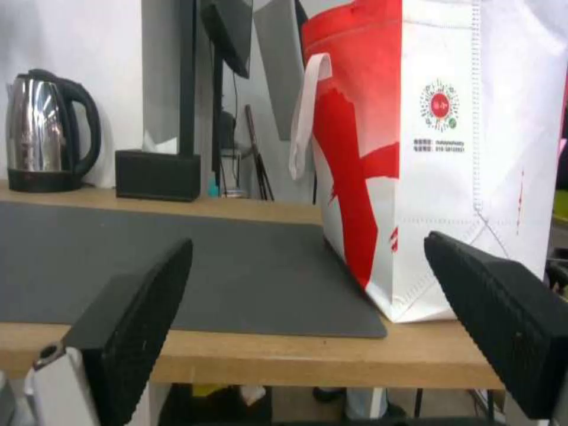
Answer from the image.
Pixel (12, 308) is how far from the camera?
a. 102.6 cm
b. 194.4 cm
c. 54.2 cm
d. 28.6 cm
d.
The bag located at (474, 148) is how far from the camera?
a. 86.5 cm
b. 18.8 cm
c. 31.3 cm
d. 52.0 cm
c.
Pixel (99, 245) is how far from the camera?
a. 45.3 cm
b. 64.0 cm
a.
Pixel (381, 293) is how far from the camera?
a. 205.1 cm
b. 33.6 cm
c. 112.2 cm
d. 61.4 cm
b.
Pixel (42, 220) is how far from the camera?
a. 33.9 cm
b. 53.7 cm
b.
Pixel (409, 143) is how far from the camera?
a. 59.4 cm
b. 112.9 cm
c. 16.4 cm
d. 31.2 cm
d.
